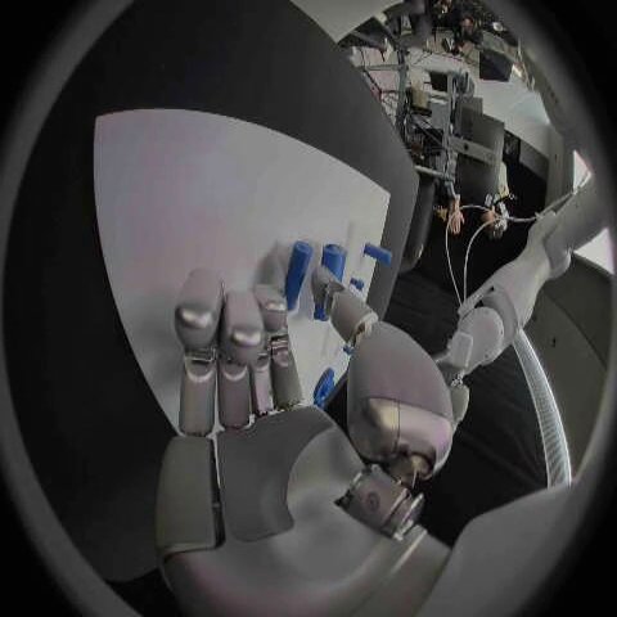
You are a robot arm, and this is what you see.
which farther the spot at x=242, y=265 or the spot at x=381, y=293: the spot at x=381, y=293
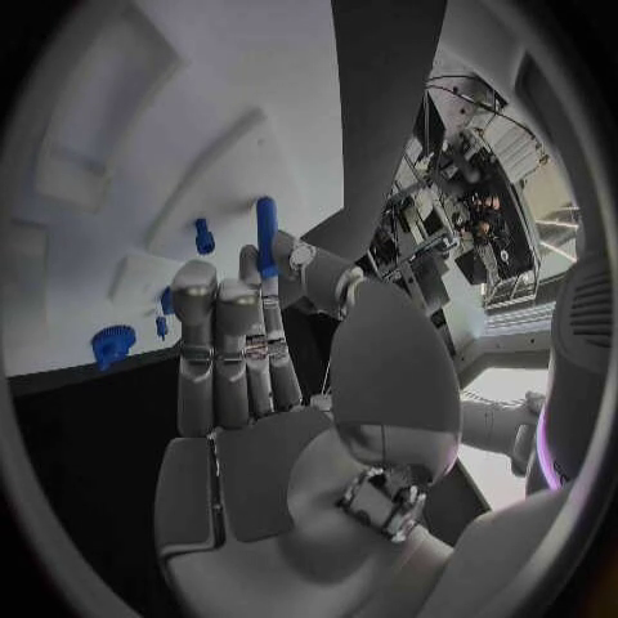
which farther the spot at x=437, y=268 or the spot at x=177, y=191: the spot at x=437, y=268
